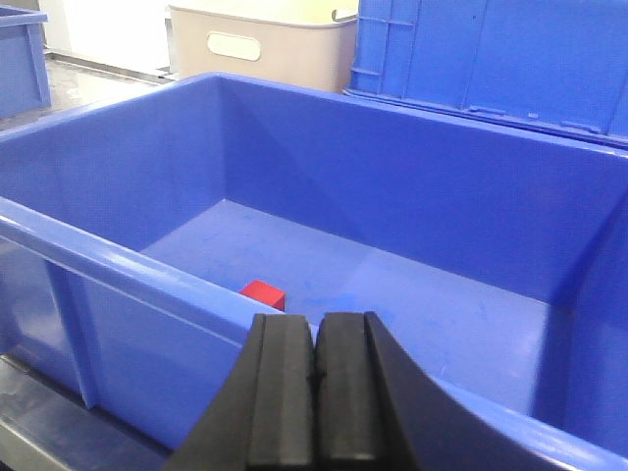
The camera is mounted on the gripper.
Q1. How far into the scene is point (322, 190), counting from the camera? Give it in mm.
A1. 573 millimeters

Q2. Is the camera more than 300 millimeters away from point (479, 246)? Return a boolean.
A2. true

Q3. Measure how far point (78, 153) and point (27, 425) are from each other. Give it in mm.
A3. 225 millimeters

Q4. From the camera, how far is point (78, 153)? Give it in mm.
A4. 437 millimeters

